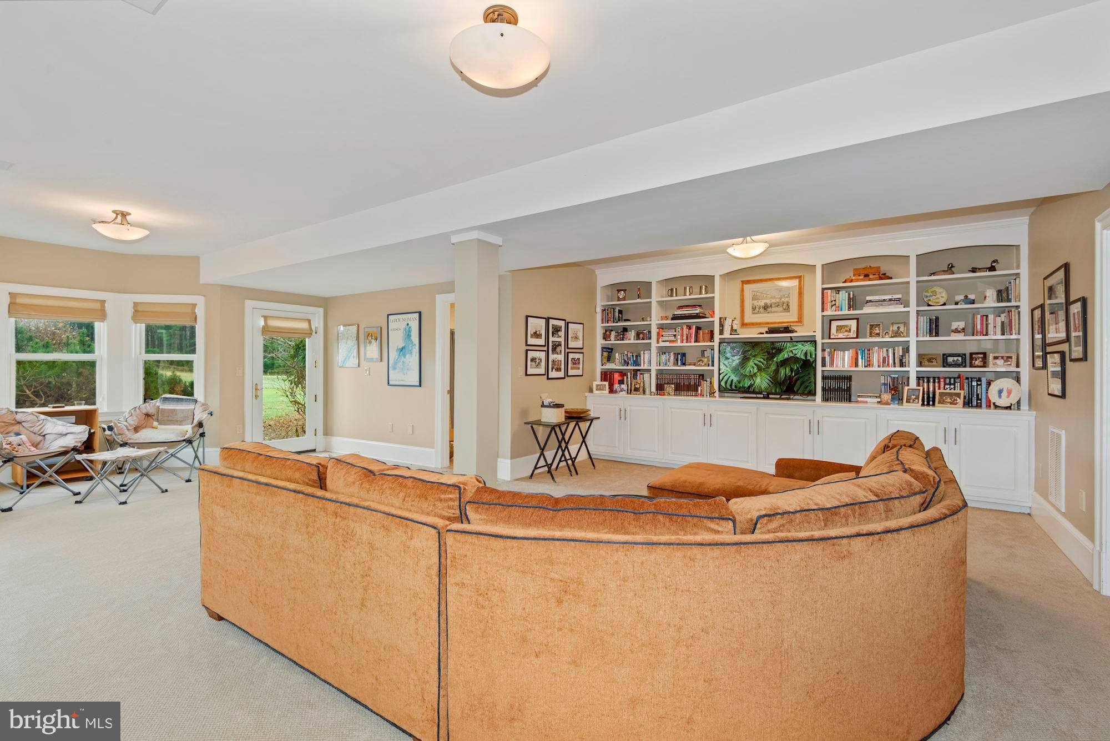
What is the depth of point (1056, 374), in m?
3.77
